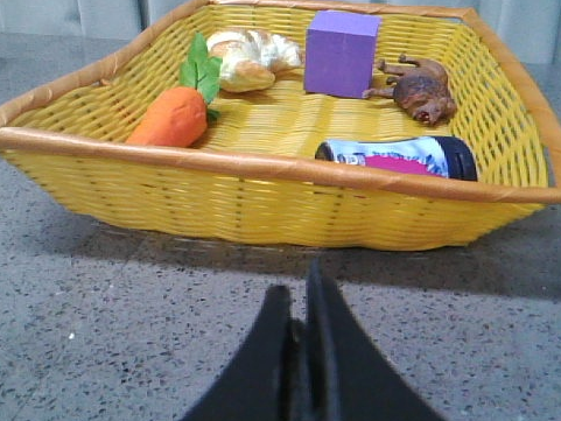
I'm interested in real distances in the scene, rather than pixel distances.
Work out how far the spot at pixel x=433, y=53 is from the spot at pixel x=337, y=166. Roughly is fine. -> 0.37 metres
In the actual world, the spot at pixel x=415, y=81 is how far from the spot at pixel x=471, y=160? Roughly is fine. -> 0.19 metres
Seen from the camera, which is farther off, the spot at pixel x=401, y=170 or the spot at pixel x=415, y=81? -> the spot at pixel x=415, y=81
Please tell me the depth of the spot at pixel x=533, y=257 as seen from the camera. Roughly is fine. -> 0.31 metres
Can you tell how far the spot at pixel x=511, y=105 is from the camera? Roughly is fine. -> 0.36 metres
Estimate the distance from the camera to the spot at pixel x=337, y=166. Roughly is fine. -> 0.25 metres
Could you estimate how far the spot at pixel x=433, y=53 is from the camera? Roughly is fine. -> 0.57 metres
